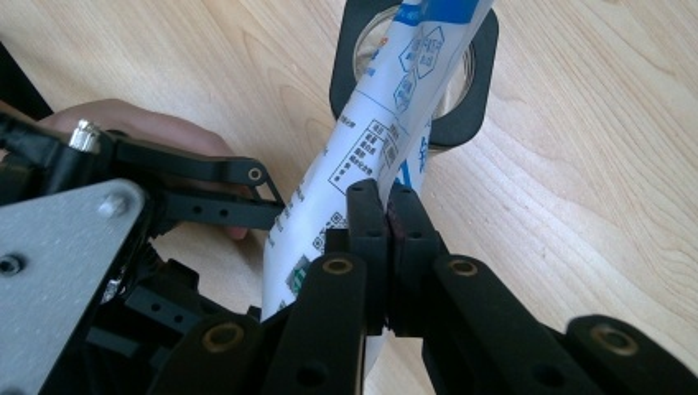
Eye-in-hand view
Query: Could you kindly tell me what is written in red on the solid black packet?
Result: The packet is actually white with blue areas and dark and blue printing, rather than solid black.
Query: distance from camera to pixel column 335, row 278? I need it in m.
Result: around 0.070 metres
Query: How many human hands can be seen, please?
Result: One hand
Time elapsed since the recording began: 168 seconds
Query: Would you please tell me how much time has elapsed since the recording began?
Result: 168 seconds have elapsed since the recording began.
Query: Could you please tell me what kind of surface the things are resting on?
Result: A light wood-grain surface
